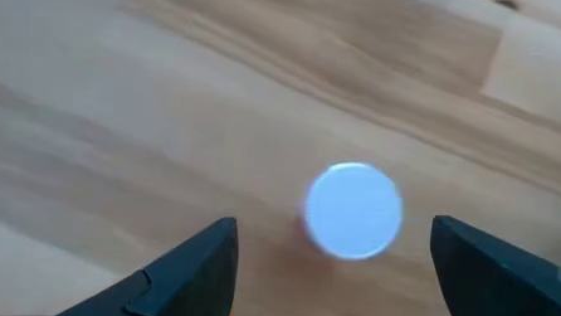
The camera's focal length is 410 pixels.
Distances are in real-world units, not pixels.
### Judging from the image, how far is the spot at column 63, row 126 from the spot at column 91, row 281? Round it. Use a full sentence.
Between the spot at column 63, row 126 and the spot at column 91, row 281, the distance is 3 inches.

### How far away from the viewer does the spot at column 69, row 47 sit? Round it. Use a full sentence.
The z-distance from the camera to the spot at column 69, row 47 is 7 inches.

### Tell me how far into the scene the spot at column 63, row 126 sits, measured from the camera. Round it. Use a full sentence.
The distance from the camera to the spot at column 63, row 126 is 7 inches.

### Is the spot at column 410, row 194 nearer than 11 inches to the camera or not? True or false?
True.

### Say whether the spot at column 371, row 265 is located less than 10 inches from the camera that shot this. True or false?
True.

